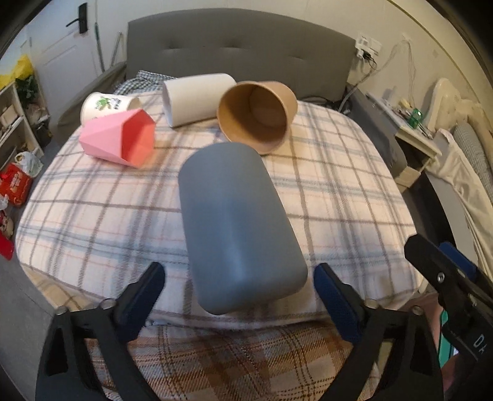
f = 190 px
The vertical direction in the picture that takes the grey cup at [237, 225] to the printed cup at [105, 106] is up.
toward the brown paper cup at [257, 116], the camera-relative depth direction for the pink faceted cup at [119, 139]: farther
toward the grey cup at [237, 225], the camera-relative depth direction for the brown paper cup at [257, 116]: closer
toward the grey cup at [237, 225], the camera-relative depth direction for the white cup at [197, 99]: closer
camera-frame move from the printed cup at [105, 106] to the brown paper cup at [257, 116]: 21.5 cm to the right, 0.3 cm down and 7.4 cm forward
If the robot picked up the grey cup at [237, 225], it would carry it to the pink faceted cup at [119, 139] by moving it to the left in the frame.
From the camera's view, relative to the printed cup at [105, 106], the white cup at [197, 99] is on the right.
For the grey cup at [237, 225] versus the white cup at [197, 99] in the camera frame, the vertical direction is down.
